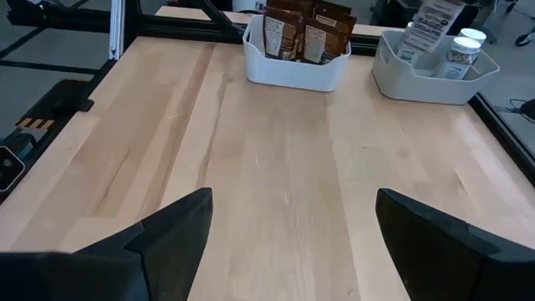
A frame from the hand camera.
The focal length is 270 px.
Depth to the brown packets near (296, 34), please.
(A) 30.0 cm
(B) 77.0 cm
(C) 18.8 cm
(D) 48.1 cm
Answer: D
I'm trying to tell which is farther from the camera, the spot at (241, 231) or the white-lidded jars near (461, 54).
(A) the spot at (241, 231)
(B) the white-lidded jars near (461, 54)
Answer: B
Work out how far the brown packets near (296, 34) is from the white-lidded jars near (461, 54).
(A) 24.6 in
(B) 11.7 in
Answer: B
